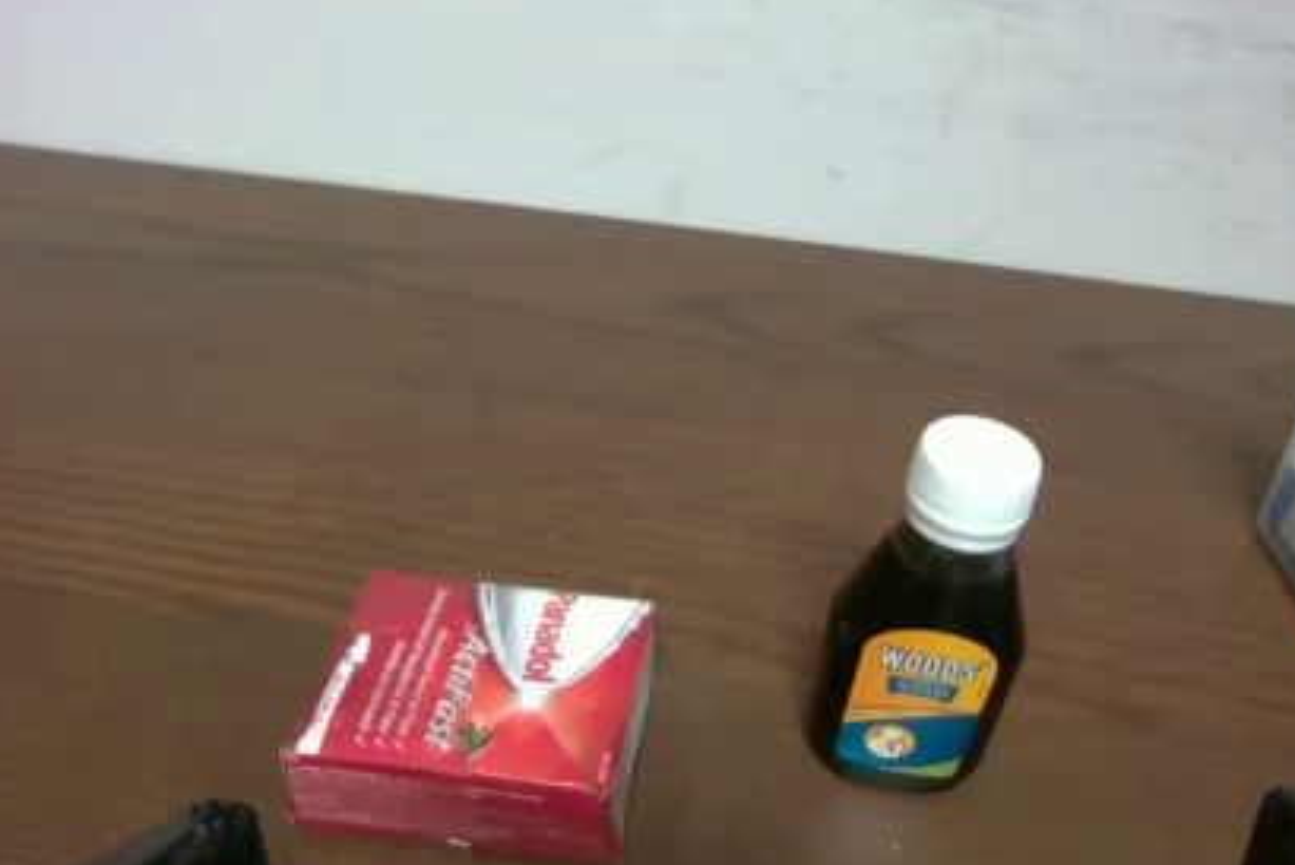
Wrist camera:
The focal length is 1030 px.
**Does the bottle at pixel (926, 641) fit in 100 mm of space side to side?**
yes

